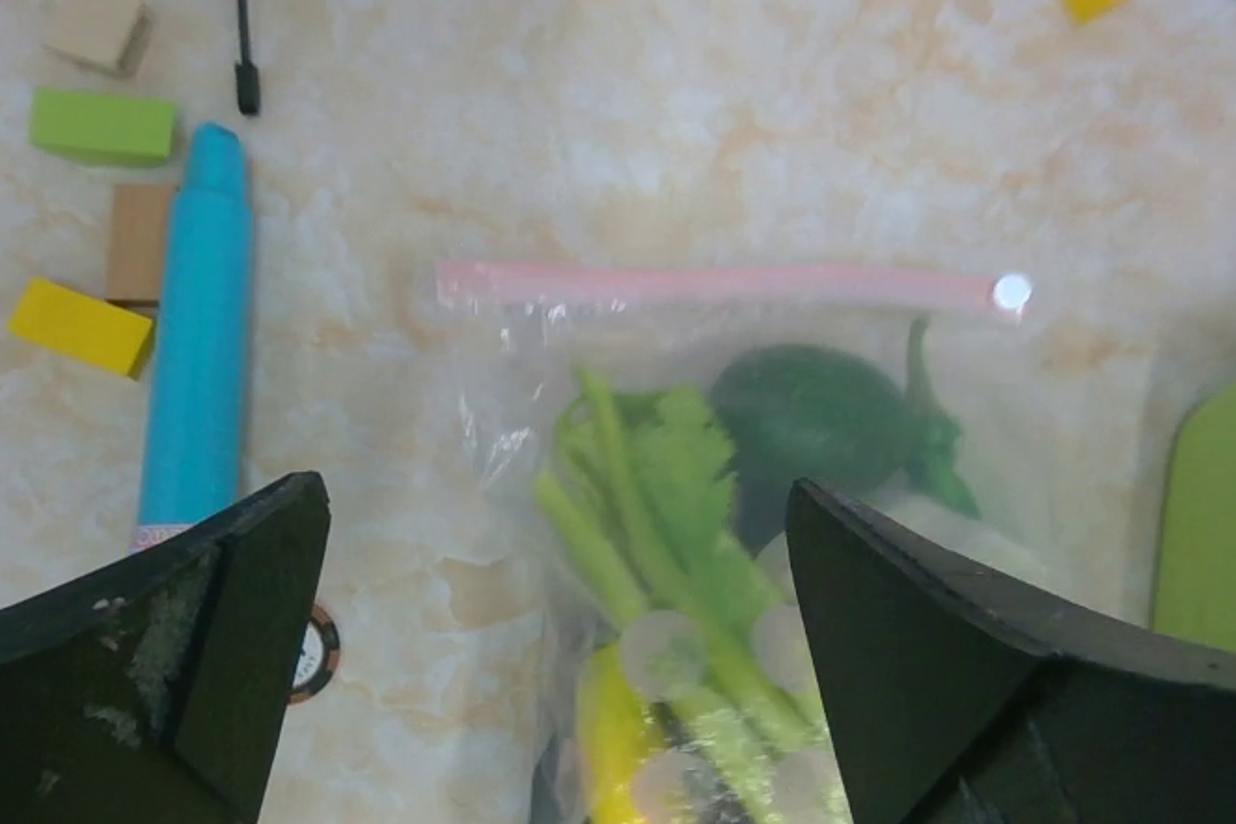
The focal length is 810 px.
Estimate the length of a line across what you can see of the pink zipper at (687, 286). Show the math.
Real span ≈ 28.7 cm
Endpoints: (436, 281), (1029, 295)
Apparent span = √((1029 − 436)² + (295 − 281)²) = 593 px
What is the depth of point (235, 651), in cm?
10.6
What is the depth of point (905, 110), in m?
0.410
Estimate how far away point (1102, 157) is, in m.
0.424
